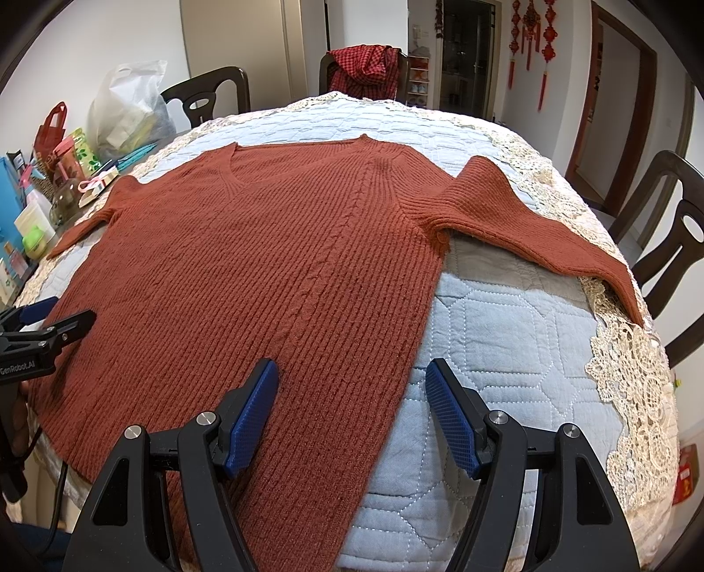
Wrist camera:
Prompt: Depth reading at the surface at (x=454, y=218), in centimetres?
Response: about 15.1 centimeters

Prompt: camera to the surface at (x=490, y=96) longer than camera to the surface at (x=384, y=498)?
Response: yes

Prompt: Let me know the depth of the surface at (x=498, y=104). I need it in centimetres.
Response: about 231.1 centimeters

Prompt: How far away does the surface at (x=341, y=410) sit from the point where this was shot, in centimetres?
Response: about 10.2 centimeters

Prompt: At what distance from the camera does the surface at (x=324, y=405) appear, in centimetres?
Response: about 10.3 centimeters

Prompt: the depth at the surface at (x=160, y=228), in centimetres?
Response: about 20.2 centimeters

